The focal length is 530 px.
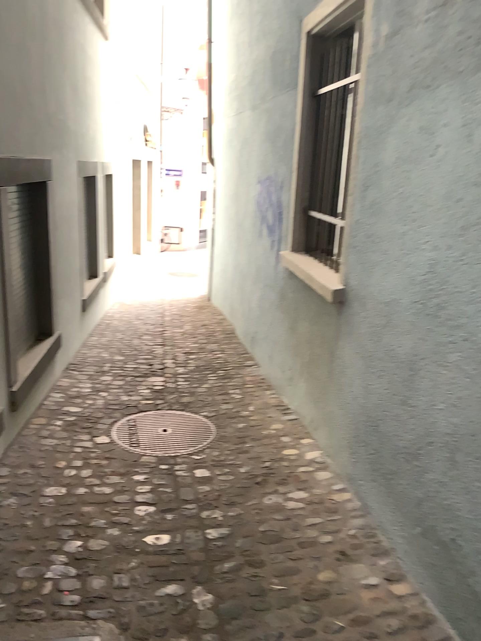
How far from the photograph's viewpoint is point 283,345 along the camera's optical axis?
4191mm

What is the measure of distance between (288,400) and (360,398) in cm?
134

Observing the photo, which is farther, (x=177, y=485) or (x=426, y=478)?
(x=177, y=485)

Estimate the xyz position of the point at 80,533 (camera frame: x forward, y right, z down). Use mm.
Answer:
(2393, -715, 987)

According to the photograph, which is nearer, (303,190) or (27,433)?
(27,433)

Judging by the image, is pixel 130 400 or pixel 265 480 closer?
pixel 265 480

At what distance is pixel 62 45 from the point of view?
4137 millimetres

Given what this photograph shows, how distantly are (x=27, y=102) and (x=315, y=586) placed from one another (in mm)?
2925

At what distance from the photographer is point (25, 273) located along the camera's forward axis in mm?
3715

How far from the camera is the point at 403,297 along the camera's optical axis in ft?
7.48

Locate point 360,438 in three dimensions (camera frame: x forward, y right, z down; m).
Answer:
(2.70, 0.61, 0.63)

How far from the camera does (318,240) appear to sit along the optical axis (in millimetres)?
3986

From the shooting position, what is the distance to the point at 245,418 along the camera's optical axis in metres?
3.79

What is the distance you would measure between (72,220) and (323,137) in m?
2.11

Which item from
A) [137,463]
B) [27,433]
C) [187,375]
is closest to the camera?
[137,463]

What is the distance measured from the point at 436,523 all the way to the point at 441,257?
38.5 inches

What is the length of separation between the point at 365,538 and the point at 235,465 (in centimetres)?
91

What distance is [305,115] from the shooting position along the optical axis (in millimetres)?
4051

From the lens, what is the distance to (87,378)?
4398 millimetres

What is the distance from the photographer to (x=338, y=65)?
3.86 metres

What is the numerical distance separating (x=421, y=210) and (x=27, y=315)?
2.80m

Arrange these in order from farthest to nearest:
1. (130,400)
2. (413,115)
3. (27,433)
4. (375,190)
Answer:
(130,400) > (27,433) > (375,190) > (413,115)

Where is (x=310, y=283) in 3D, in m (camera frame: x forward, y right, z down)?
(3.18, 0.42, -0.18)
